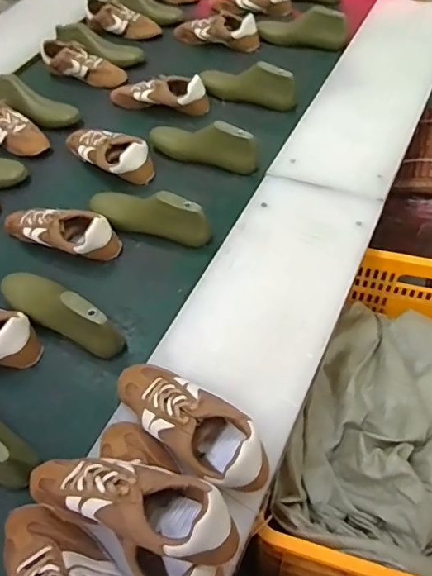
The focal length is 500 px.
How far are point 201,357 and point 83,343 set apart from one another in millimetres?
199

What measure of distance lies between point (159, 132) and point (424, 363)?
0.748 metres

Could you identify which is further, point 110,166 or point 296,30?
point 296,30

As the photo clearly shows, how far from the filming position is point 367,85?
1250mm

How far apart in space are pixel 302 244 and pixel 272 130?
44.9cm

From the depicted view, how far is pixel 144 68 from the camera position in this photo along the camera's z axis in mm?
1464

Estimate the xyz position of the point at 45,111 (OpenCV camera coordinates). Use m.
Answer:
(-0.417, -0.430, 1.250)

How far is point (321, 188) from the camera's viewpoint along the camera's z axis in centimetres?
101.3

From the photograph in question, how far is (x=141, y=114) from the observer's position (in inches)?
51.44

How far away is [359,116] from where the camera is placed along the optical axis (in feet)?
3.820

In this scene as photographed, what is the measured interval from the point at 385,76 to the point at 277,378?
0.901m

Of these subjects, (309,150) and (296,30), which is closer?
(309,150)

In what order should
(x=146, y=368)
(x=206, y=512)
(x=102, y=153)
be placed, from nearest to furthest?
(x=206, y=512) < (x=146, y=368) < (x=102, y=153)

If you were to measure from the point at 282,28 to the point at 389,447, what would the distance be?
120.5cm

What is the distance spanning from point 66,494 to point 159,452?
0.144 metres

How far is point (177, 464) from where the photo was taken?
0.641m

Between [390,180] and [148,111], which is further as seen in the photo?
[148,111]

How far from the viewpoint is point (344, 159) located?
1.056 meters

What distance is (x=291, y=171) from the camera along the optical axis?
105.7 centimetres

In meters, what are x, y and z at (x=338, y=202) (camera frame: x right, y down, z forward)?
(0.239, -0.167, 0.984)

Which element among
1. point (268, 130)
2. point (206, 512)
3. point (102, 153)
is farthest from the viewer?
point (268, 130)

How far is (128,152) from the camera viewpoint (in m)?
1.085

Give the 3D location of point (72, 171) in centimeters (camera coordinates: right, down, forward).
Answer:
(-32.7, -26.4, 115.7)
